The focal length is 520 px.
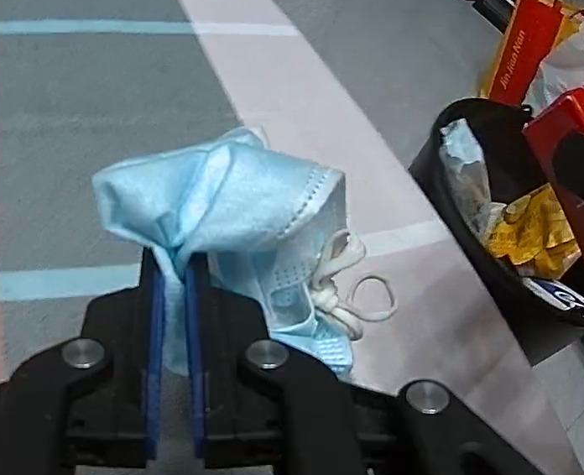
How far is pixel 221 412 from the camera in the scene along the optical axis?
7.2 cm

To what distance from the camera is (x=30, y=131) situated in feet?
0.862

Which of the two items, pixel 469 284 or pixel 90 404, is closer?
pixel 90 404

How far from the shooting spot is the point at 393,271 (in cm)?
29.8

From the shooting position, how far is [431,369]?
268 millimetres

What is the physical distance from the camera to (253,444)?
7.0 cm

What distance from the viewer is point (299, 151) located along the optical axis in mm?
328

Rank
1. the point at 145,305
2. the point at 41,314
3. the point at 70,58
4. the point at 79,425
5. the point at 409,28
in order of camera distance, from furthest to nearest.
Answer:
the point at 409,28
the point at 70,58
the point at 41,314
the point at 145,305
the point at 79,425

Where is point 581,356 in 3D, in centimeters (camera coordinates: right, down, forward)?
(59.6, 26.7, 91.4)

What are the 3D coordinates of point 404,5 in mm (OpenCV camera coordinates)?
(406, -740, 1574)

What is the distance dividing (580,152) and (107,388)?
152 mm

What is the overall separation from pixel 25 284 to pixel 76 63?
0.555 ft

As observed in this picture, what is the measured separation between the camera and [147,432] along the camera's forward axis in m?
0.069

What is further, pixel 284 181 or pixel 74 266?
pixel 74 266

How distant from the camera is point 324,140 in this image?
0.343m

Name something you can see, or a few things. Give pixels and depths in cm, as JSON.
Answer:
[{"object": "black trash bin", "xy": [527, 258], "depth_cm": 40.0}, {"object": "crumpled blue face mask", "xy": [233, 207], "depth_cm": 11.2}]

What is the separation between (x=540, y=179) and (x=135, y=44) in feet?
1.304

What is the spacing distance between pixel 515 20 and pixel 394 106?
0.391 meters
